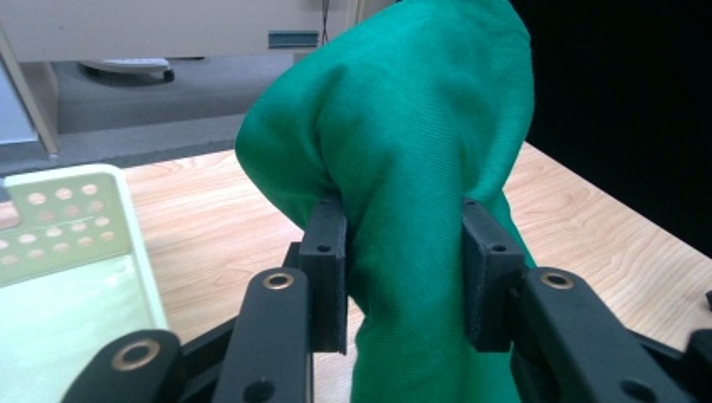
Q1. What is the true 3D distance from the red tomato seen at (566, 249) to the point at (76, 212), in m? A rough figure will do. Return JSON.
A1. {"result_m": null}

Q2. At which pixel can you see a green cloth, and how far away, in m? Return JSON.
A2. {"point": [403, 168], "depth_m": 0.08}

